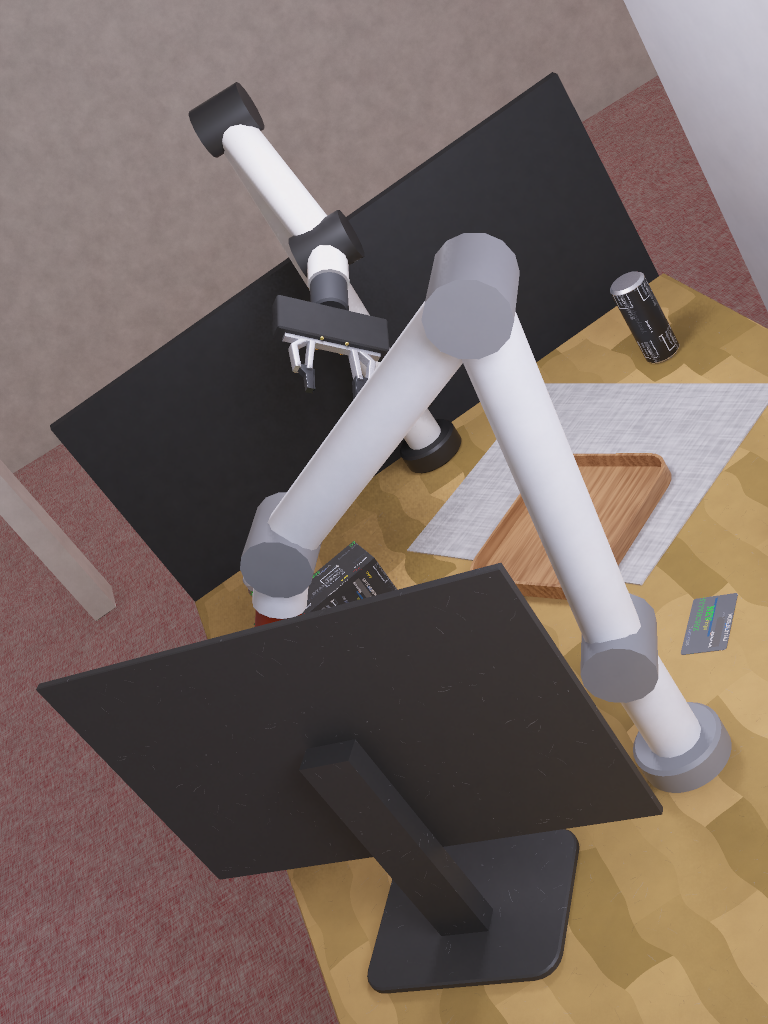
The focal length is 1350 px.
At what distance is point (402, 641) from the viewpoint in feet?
3.688

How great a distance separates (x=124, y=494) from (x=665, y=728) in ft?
3.576

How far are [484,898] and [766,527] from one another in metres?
0.559

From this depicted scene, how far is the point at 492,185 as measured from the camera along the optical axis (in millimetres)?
2101

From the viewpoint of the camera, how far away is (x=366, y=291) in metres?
2.113

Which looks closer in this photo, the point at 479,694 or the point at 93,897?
the point at 479,694

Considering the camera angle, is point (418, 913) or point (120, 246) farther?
point (120, 246)

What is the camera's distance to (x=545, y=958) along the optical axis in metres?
1.278

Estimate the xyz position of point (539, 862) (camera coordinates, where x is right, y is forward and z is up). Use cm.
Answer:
(15.8, 137.0, -35.5)

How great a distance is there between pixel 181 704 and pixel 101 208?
387.6 cm

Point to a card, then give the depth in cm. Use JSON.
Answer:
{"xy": [709, 624], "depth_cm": 151.2}

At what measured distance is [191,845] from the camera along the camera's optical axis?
4.638ft

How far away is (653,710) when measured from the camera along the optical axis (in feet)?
4.299

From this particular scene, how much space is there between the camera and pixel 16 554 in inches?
183.69

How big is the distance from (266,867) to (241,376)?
0.919 meters

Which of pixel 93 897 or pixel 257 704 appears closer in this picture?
pixel 257 704

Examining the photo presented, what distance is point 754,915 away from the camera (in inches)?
47.47

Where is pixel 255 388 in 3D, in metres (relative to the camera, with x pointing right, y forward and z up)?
(-0.202, 2.126, 0.194)
